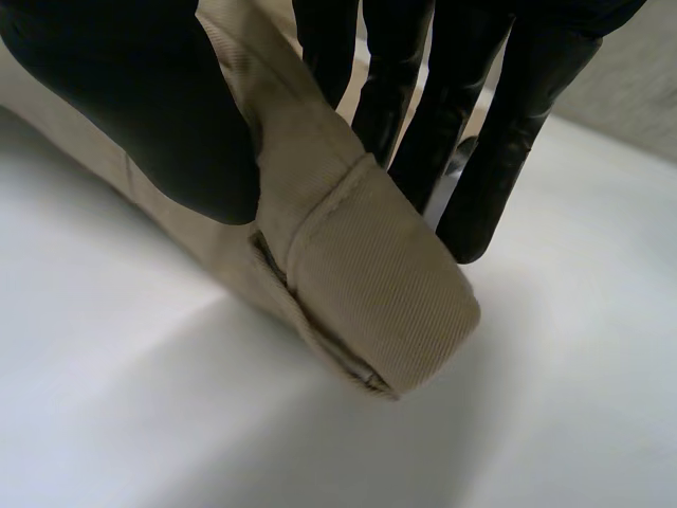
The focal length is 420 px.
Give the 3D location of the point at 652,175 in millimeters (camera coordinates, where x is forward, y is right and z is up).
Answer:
(439, 338, 80)

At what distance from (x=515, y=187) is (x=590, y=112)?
1.293 feet

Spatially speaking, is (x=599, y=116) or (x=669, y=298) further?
(x=599, y=116)

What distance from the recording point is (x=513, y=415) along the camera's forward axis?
5.36 inches

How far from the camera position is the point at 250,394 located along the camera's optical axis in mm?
125

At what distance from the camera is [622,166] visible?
1.432 feet

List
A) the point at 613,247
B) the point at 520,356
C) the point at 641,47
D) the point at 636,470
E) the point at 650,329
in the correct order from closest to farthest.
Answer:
the point at 636,470
the point at 520,356
the point at 650,329
the point at 613,247
the point at 641,47

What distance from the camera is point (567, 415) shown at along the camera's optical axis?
0.141 m

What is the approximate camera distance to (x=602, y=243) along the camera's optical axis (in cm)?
25.9

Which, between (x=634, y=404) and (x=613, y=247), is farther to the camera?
(x=613, y=247)

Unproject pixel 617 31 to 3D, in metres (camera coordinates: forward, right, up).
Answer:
(0.540, 0.370, 0.287)

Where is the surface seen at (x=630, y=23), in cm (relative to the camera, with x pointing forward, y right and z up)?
(53.0, 38.0, 29.1)

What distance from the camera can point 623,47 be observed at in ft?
1.775

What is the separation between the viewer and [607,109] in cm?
57.2

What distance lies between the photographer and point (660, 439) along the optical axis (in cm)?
14.1

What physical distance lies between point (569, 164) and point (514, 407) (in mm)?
330

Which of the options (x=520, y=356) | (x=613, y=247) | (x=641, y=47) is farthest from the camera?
(x=641, y=47)

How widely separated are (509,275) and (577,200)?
0.500 feet

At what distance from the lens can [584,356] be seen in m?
0.167

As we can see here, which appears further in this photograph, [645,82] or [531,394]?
[645,82]

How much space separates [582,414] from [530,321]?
0.044 metres

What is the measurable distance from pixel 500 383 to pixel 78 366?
5.39 inches

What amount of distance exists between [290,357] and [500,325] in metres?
0.091
